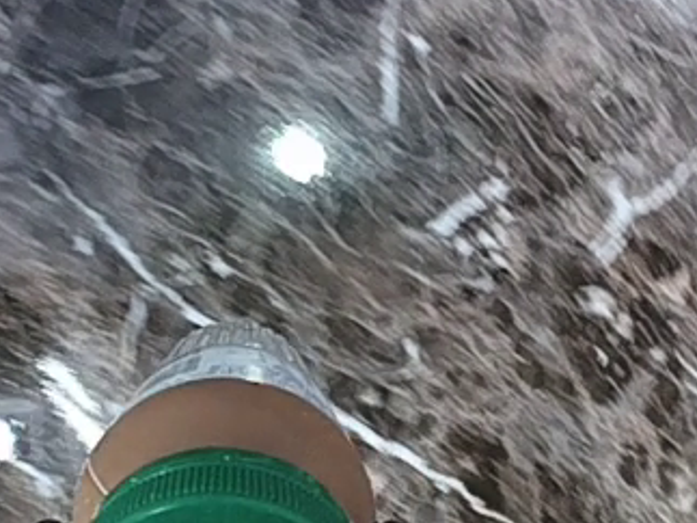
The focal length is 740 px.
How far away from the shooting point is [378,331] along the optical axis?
31.7 centimetres

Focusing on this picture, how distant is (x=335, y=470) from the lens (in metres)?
0.114

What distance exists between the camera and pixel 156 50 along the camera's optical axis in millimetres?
357

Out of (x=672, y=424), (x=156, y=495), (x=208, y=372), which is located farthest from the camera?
(x=672, y=424)

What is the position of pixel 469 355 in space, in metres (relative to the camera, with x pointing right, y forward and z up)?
(0.051, 0.310, -0.040)

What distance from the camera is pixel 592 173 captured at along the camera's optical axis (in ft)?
1.036

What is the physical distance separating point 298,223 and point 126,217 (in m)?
0.085

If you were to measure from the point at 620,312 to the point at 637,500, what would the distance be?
0.261ft

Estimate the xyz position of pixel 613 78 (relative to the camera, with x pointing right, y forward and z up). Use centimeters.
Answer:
(12.5, 32.2, 8.0)

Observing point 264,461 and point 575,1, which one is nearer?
point 264,461

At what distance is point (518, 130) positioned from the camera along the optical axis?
324mm

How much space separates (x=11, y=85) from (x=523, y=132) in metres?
0.269

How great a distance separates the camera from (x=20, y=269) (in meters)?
0.345

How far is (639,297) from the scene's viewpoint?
0.997 feet

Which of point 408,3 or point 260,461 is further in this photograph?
point 408,3

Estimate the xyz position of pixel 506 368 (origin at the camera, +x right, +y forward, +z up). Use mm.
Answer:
(67, 307, -45)

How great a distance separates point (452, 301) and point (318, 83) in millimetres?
119

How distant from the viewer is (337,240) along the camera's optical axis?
0.326 metres

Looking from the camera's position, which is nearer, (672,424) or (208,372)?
(208,372)

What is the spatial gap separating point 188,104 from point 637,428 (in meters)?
0.255

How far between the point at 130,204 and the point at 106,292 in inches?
1.74

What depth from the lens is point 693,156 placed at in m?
0.310

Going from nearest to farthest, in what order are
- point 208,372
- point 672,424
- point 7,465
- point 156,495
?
point 156,495 < point 208,372 < point 672,424 < point 7,465
